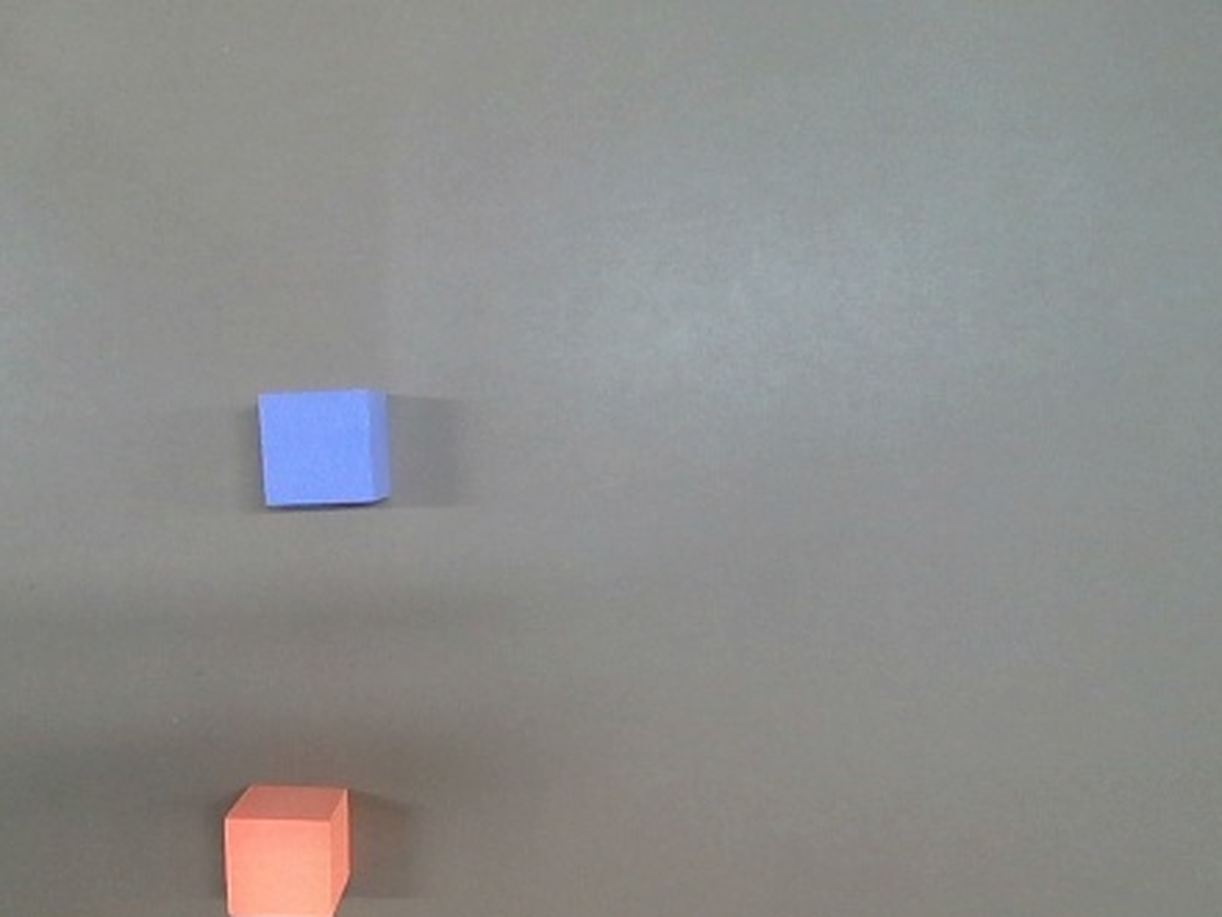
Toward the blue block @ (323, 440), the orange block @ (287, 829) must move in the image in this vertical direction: up.
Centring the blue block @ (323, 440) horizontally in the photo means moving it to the right.
